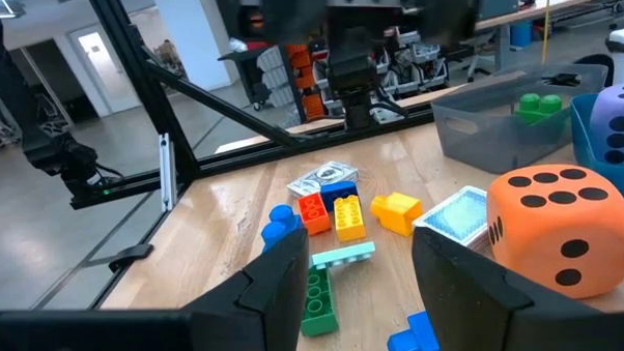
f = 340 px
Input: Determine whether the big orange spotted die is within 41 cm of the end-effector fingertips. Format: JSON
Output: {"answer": true}
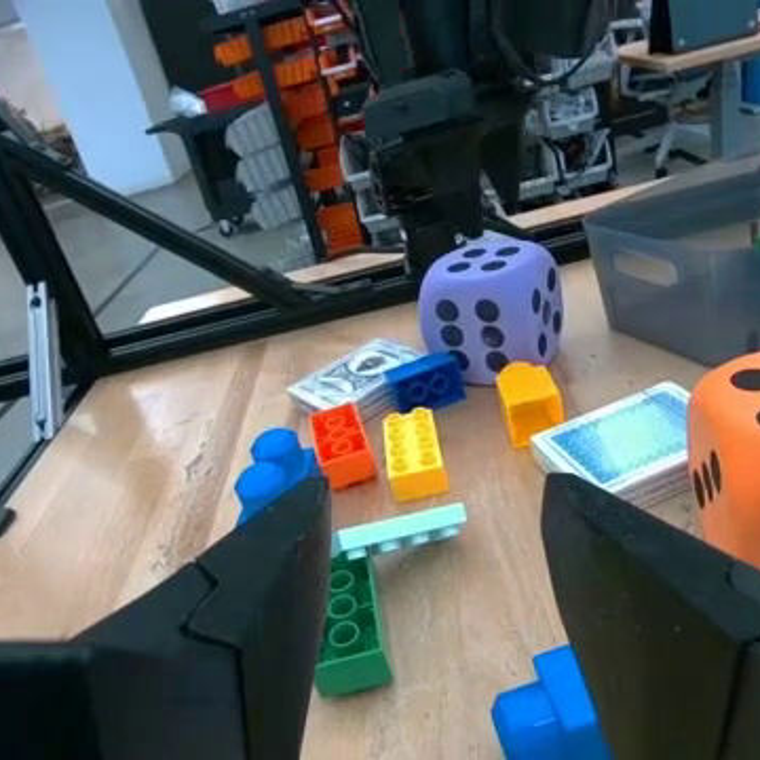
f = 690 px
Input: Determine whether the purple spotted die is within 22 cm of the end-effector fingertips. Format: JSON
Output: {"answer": false}
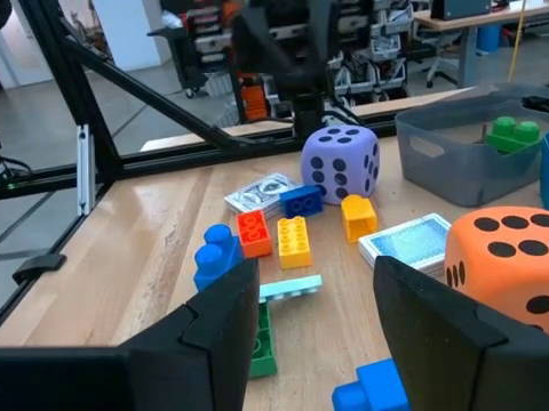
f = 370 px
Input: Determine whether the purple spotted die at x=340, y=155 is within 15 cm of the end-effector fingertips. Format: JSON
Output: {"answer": false}
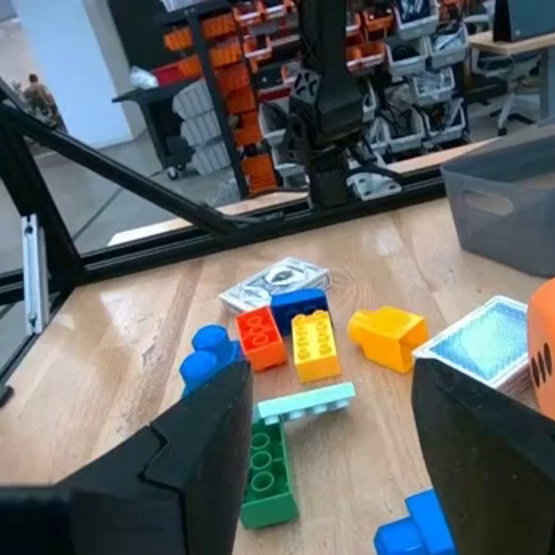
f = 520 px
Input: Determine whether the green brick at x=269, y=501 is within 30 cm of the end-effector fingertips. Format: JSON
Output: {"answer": true}
